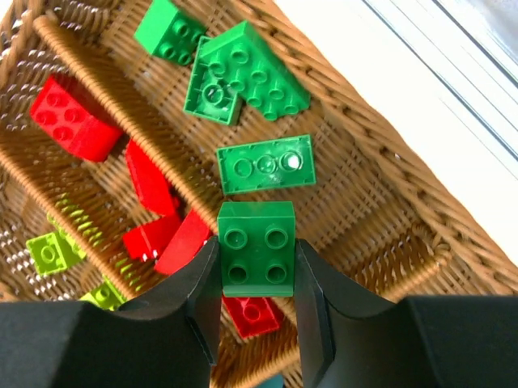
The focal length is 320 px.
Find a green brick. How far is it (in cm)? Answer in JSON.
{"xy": [256, 229], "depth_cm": 13.1}
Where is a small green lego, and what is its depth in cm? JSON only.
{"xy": [170, 34], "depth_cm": 18.9}
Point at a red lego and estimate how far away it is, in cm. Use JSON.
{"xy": [67, 112], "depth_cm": 21.2}
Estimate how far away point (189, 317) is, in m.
0.071
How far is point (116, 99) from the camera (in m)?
0.192
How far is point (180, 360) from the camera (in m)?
0.064
